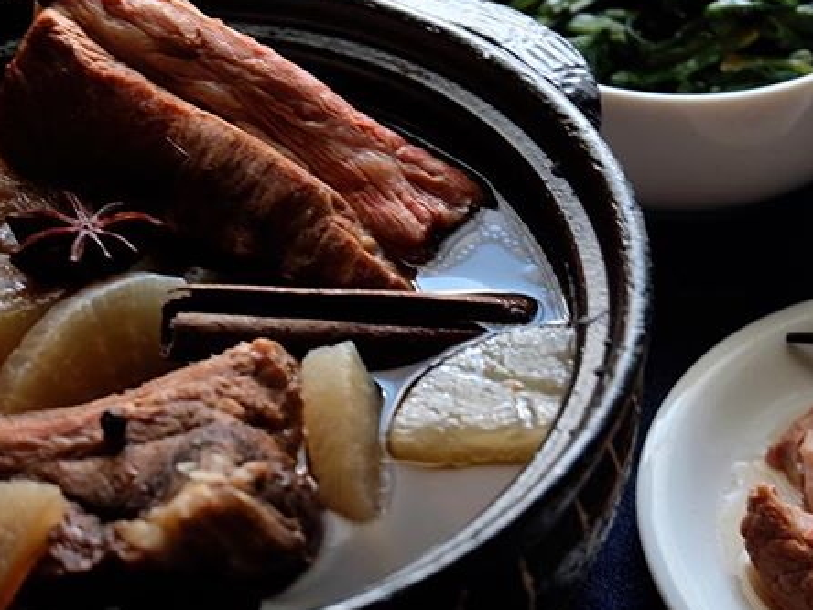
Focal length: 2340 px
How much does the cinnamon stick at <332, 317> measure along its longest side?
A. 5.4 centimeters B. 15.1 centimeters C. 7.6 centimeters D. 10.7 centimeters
C
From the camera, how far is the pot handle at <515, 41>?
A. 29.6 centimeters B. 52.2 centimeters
B
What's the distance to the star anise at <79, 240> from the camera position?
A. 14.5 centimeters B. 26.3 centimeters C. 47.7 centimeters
C
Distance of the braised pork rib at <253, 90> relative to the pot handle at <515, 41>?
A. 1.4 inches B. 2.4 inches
B
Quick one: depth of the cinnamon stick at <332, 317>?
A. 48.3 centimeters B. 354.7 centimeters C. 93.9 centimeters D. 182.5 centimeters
A
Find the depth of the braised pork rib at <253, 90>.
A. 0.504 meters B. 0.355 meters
A
